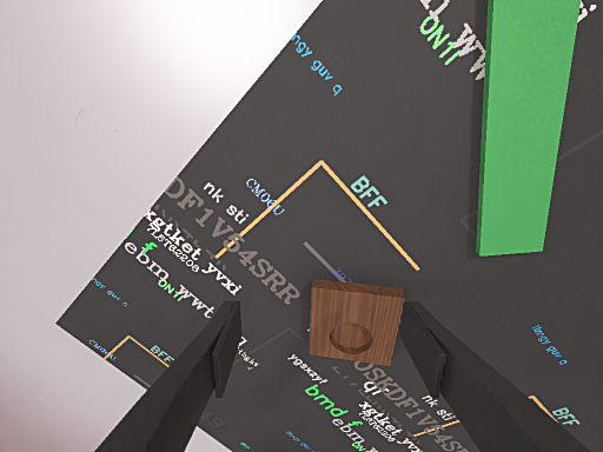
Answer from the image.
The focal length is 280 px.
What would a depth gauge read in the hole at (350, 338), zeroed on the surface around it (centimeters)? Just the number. 0.6
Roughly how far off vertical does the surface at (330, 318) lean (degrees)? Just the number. 90
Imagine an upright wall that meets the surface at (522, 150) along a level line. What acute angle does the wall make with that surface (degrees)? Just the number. 90
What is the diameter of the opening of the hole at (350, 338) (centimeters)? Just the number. 3.0
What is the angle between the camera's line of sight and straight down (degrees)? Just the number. 27
